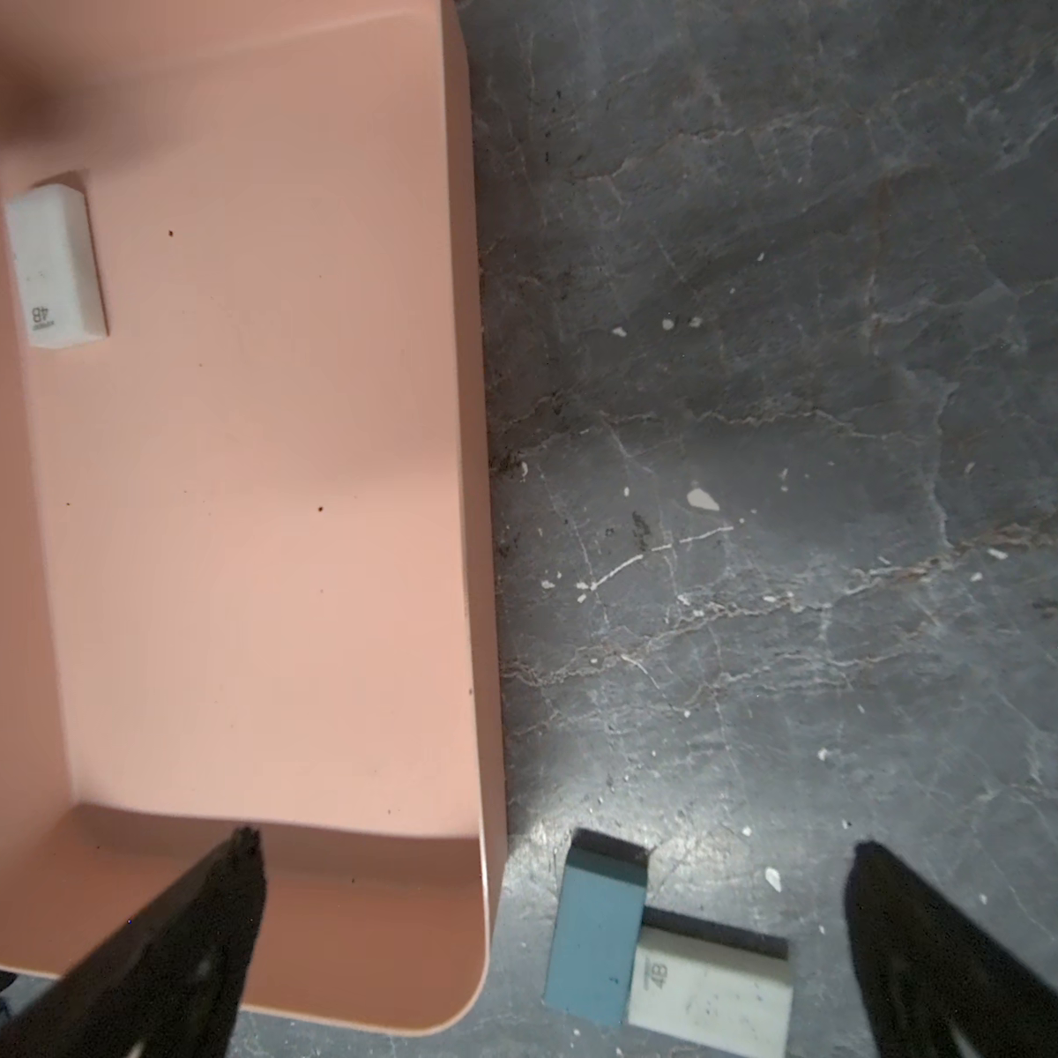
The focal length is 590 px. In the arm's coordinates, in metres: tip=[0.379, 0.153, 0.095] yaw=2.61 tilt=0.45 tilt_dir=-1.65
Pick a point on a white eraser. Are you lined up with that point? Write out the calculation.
White eraser: at (48, 226)
Where the gripper would land: (625, 691)
Gap right in the picture ≈ -0.188 m
Gap up in the picture ≈ 0.136 m
Picture right, in the arm's axes = (cos(yaw), sin(yaw)) = (cos(2.61), sin(2.61)) = (-0.862, 0.507)
Picture up, in the arm's axes = (-sin(yaw), cos(yaw)) = (-0.507, -0.862)
Move = gap right * picture right + gap up * picture up = -0.188 * (-0.862, 0.507) + 0.136 * (-0.507, -0.862) = (0.093, -0.213) m
Goal = tip + move = (0.379, 0.153) + (0.093, -0.213) = (0.472, -0.060) m
Distance to move = sqrt(0.093^2 + (-0.213)^2) = 0.232 m
Lined up (within 0.02 m)? 0.232 >= 0.02, so no
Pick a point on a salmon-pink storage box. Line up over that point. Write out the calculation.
Salmon-pink storage box: at (182, 512)
Where the gripper would land: (625, 691)
Gap right in the picture ≈ -0.149 m
Gap up in the picture ≈ 0.049 m
Picture right, in the arm's axes = (cos(yaw), sin(yaw)) = (cos(2.61), sin(2.61)) = (-0.862, 0.507)
Picture up, in the arm's axes = (-sin(yaw), cos(yaw)) = (-0.507, -0.862)
Move = gap right * picture right + gap up * picture up = -0.149 * (-0.862, 0.507) + 0.049 * (-0.507, -0.862) = (0.104, -0.118) m
Goal = tip + move = (0.379, 0.153) + (0.104, -0.118) = (0.483, 0.035) m
Distance to move = sqrt(0.104^2 + (-0.118)^2) = 0.157 m
Lined up to begin with (within 0.02 m)? 0.157 >= 0.02, so no
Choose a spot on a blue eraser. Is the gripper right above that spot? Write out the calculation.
Blue eraser: at (600, 905)
Where the gripper would land: (625, 691)
Gap right in the picture ≈ -0.006 m
Gap up in the picture ≈ -0.059 m
Picture right, in the arm's axes = (cos(yaw), sin(yaw)) = (cos(2.61), sin(2.61)) = (-0.862, 0.507)
Picture up, in the arm's axes = (-sin(yaw), cos(yaw)) = (-0.507, -0.862)
Move = gap right * picture right + gap up * picture up = -0.006 * (-0.862, 0.507) + (-0.059) * (-0.507, -0.862) = (0.035, 0.048) m
Goal = tip + move = (0.379, 0.153) + (0.035, 0.048) = (0.414, 0.201) m
Distance to move = sqrt(0.035^2 + 0.048^2) = 0.059 m
Lined up (within 0.02 m)? 0.059 >= 0.02, so no
